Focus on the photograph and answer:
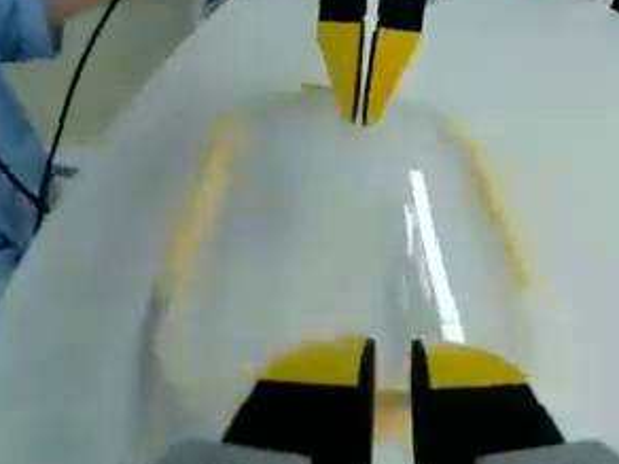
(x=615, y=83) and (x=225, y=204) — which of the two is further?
(x=615, y=83)

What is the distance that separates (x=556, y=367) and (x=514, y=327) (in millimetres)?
35

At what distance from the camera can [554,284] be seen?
0.838 ft

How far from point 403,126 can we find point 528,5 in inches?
32.77

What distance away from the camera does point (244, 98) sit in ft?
1.327

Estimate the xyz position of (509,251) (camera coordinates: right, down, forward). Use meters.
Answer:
(0.132, 0.016, 0.277)

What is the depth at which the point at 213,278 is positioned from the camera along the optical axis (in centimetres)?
25.0

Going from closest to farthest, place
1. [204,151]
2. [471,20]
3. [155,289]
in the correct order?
1. [155,289]
2. [204,151]
3. [471,20]

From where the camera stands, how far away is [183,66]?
0.448 meters

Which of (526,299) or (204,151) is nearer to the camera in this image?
(526,299)

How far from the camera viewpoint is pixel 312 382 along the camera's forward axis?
0.097 m

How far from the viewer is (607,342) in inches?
8.62

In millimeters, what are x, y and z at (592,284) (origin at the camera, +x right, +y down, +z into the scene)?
(184, 43, 253)

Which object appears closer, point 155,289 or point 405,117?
point 155,289

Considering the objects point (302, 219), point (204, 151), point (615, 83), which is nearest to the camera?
point (302, 219)

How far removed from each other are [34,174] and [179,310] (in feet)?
0.795

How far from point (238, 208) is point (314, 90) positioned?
0.192m

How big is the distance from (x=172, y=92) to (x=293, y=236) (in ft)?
0.725

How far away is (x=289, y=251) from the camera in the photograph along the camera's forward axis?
0.884ft

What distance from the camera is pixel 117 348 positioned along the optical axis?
0.689 feet

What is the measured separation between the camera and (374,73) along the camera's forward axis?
0.190 metres

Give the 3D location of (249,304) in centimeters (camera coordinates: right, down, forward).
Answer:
(-3.3, 3.9, 23.9)

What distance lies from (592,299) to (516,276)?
0.182ft
